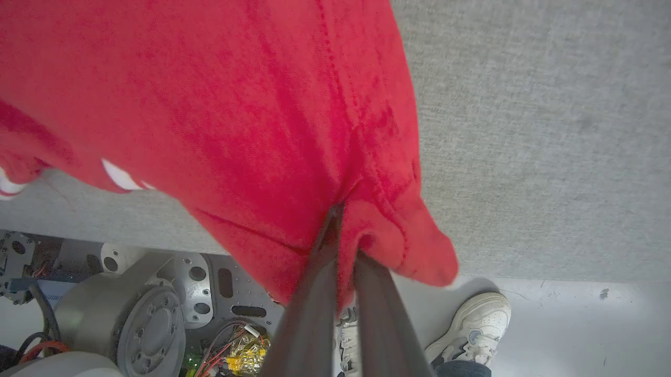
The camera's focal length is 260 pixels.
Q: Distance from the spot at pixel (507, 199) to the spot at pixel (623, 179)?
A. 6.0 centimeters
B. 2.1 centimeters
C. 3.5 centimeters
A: A
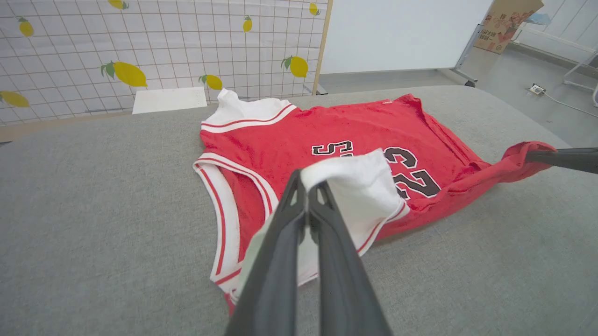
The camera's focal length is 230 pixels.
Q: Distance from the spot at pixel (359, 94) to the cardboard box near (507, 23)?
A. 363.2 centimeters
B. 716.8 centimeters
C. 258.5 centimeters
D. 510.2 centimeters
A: C
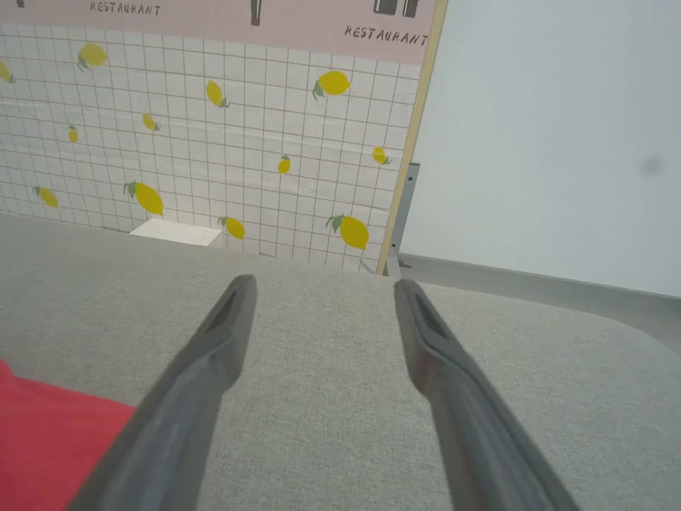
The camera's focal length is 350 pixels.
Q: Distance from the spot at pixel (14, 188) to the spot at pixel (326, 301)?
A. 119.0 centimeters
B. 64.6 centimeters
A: A
